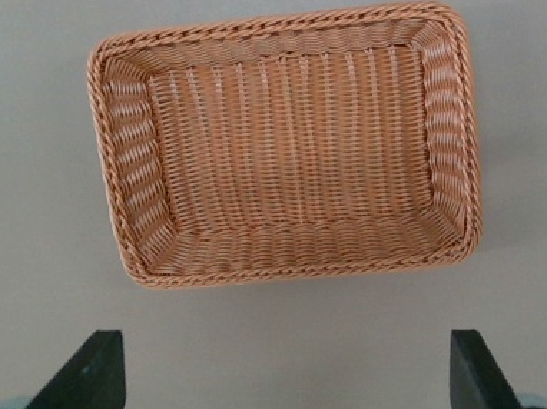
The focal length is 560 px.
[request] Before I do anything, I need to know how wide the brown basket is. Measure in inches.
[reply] 9.5
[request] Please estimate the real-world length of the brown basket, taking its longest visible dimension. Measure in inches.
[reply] 13.5
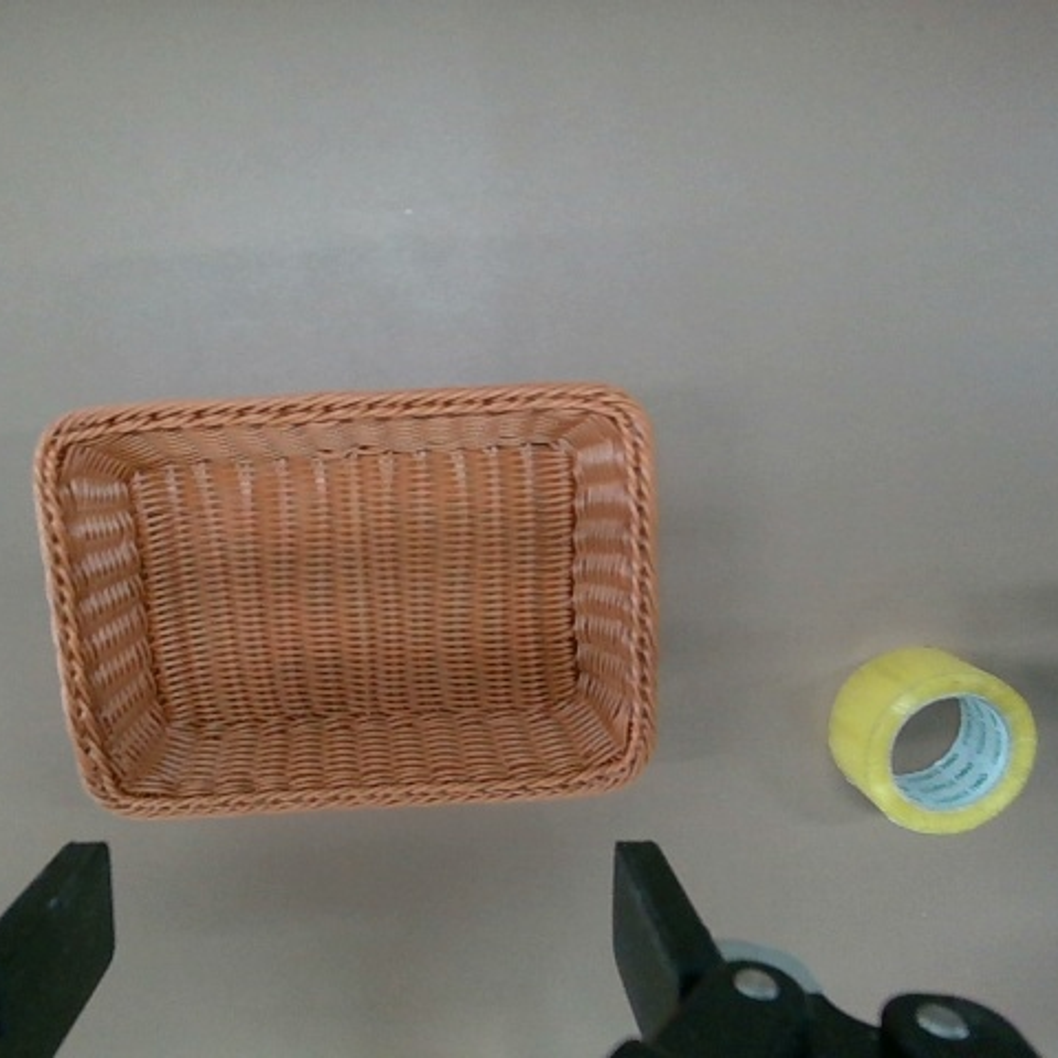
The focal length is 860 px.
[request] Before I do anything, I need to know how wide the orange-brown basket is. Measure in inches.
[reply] 9.6
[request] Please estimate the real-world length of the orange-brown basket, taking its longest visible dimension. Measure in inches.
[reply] 13.5
